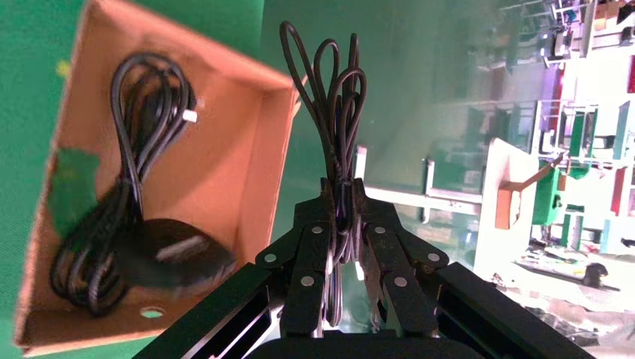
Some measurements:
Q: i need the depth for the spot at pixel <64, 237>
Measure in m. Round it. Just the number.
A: 0.25
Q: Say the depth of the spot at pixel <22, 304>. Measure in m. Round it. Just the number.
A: 0.23
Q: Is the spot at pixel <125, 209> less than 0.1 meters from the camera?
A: No.
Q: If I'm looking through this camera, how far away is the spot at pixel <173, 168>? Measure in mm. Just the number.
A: 304
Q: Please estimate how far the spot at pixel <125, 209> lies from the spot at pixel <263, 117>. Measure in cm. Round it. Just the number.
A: 17
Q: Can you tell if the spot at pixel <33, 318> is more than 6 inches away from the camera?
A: Yes.
